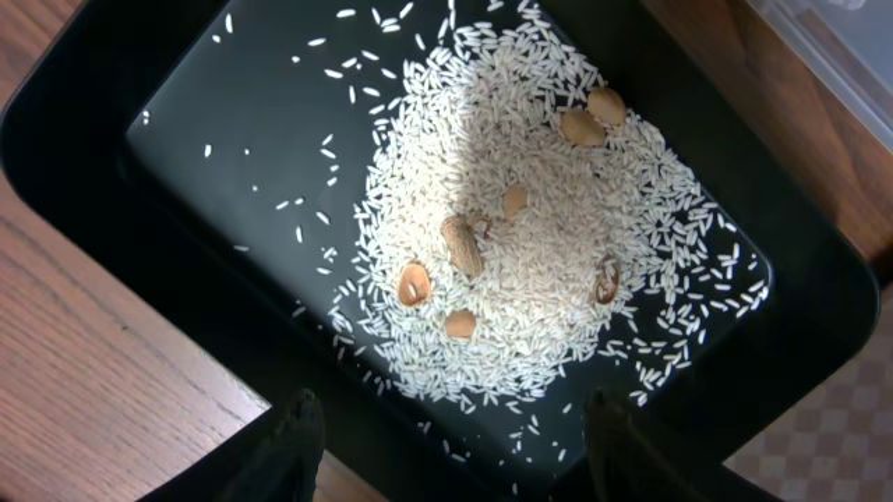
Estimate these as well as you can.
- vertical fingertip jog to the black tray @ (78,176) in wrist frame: up by 0.9 inches
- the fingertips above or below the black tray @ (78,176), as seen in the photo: below
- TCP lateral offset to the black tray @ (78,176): left by 5.5 inches
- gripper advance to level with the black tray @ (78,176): 3.7 inches
